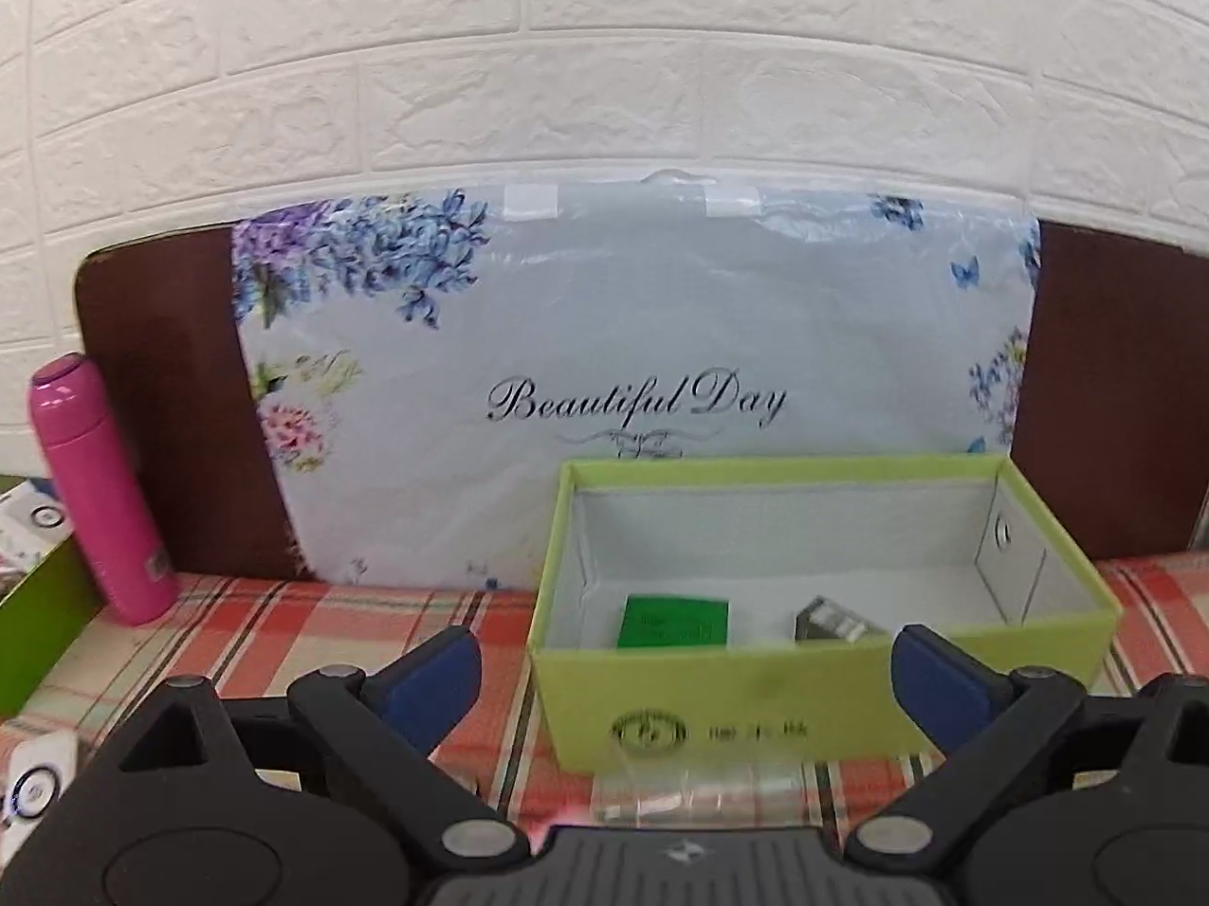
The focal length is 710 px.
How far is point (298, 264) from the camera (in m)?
0.36
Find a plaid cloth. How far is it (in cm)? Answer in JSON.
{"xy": [335, 626], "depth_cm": 41.1}
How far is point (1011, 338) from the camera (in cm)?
39.8
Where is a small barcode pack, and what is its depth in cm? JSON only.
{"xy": [837, 622], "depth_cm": 38.8}
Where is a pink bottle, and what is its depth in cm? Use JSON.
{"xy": [100, 489], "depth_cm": 35.4}
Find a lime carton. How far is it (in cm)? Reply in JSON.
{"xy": [818, 716], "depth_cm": 30.6}
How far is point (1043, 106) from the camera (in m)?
0.35
